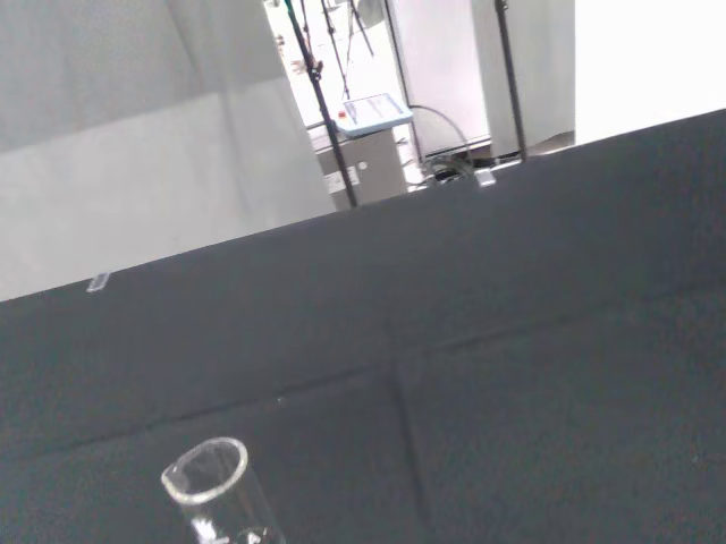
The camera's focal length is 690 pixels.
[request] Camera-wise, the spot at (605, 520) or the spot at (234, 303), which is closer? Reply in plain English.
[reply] Pretty sure it's the spot at (605, 520).
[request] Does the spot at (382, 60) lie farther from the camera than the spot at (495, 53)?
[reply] Yes.
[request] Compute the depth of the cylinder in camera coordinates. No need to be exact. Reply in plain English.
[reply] Close to 24 centimeters.
